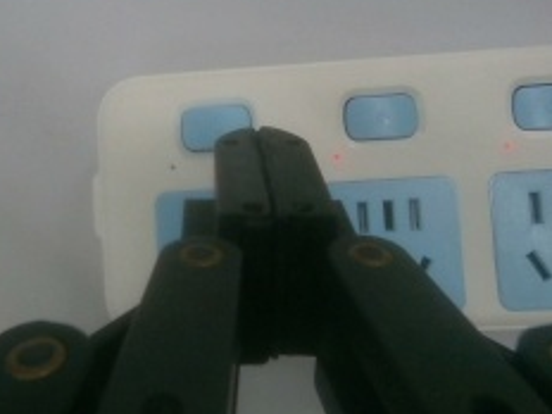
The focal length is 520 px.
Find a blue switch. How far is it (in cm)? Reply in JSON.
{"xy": [210, 122], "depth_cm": 13.7}
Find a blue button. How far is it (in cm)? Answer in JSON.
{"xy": [381, 117], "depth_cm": 13.3}
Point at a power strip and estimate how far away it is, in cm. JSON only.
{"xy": [517, 158], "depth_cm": 12.9}
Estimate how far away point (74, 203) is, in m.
0.169
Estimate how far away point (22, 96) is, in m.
0.172
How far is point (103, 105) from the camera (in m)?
0.142
